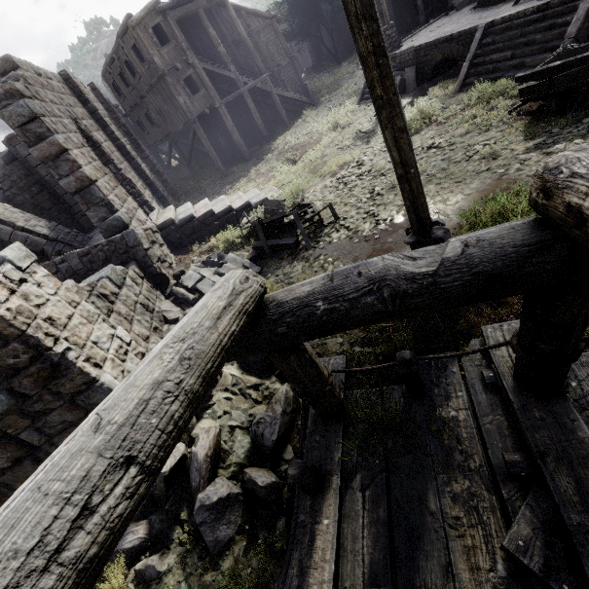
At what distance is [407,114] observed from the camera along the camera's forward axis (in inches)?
476

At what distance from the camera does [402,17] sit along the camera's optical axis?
30616 mm

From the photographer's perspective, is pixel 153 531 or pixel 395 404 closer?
pixel 395 404

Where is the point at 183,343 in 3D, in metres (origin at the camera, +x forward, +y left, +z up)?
(1.76, 0.62, -0.27)

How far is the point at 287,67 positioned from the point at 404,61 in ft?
46.1

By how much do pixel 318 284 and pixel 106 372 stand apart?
343 centimetres

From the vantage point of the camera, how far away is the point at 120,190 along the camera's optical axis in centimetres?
1086

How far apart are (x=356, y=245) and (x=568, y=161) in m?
6.03

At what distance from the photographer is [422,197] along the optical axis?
4.27 metres

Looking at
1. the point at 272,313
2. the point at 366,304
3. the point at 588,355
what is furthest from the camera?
the point at 588,355

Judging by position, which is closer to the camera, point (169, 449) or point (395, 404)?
point (169, 449)

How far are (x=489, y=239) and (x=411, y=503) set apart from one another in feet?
9.09

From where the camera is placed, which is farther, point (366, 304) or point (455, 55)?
point (455, 55)

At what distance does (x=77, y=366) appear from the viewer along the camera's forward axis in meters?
3.87

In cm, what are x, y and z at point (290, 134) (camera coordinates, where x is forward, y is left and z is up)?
(2196, 26, 1130)

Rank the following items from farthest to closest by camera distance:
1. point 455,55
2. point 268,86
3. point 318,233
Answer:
point 268,86, point 455,55, point 318,233

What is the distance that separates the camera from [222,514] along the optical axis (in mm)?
3998

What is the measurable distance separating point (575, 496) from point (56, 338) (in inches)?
215

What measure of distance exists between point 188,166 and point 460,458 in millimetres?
26748

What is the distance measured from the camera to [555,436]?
9.53 ft

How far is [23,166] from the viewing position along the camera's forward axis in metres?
18.0

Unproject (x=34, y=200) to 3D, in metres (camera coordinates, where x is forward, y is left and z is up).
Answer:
(18.82, 15.66, 5.70)

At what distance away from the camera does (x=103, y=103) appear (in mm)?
17534
